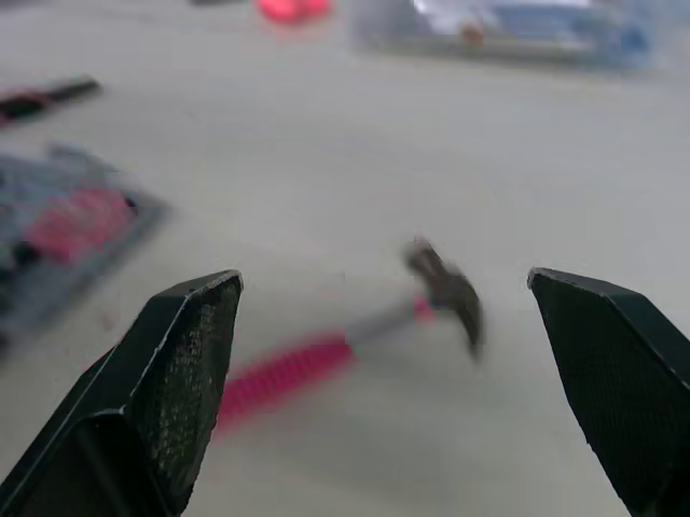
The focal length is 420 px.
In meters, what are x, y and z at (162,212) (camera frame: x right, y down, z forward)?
(-0.130, -0.034, 0.298)

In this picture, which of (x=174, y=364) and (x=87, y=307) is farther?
(x=87, y=307)

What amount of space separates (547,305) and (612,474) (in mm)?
36

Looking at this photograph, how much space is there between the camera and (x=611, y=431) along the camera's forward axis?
71 millimetres

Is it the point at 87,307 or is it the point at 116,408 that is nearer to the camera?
the point at 116,408

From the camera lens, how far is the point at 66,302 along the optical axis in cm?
23.9

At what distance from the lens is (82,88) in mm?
455

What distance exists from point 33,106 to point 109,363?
487 millimetres

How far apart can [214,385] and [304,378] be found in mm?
111

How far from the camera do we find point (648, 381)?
2.47 inches

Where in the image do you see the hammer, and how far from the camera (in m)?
(356,344), 0.212 m

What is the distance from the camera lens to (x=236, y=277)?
102 mm

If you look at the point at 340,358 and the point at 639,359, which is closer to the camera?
the point at 639,359

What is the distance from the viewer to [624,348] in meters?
0.068

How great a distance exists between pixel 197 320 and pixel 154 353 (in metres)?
0.014

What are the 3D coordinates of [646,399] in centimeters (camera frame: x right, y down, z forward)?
(4.5, 2.1, 6.3)

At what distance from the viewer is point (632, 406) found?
0.217ft

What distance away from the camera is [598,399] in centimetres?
7.4
